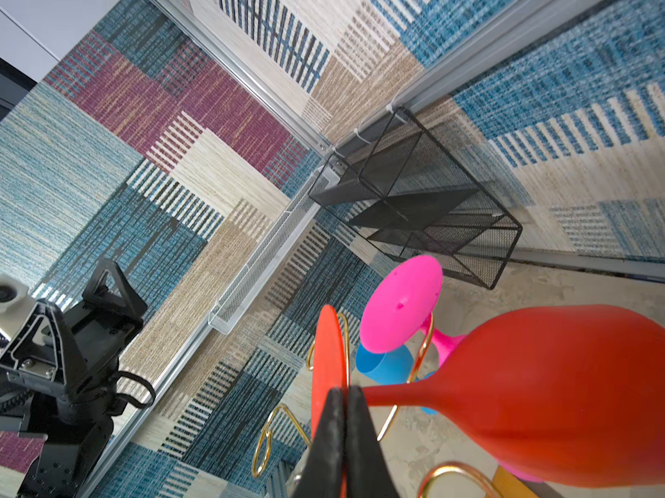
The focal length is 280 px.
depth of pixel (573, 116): 12.1 inches
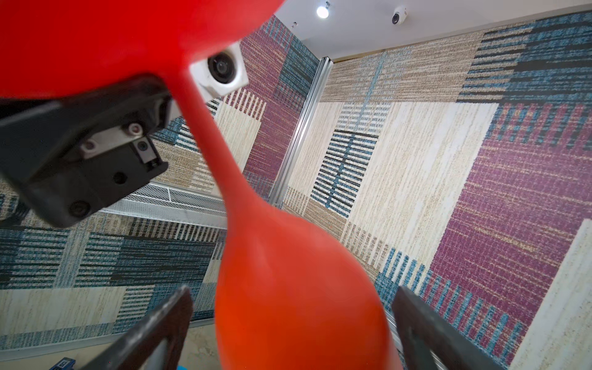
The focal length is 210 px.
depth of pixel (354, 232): 20.8 inches
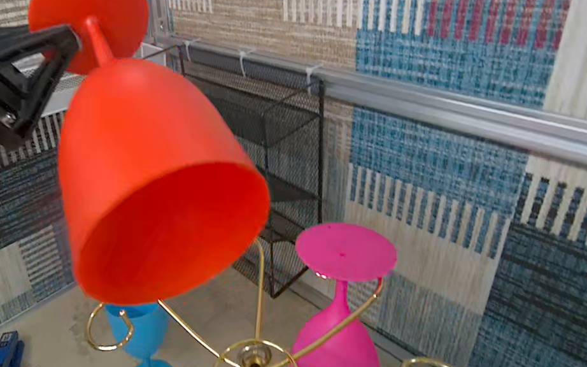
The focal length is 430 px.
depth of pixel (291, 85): 25.1 inches
